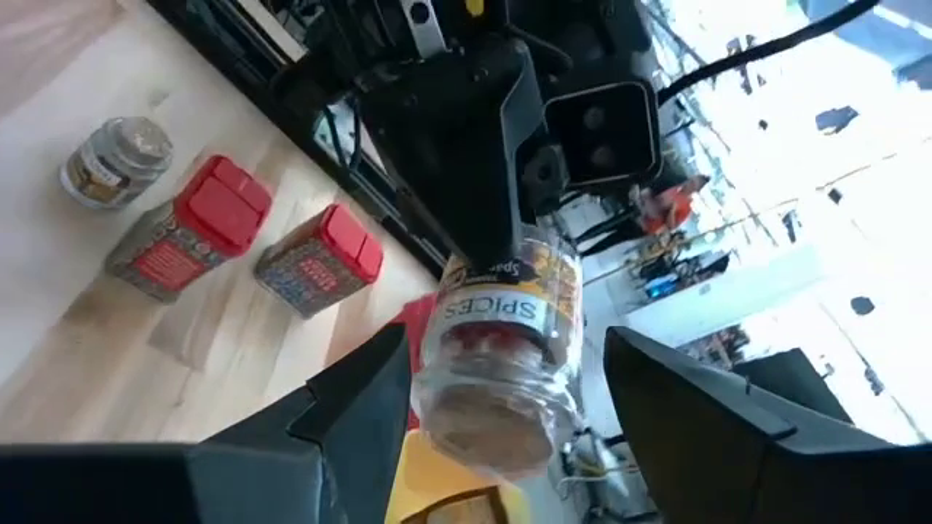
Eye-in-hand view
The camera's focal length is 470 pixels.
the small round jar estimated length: 0.072m
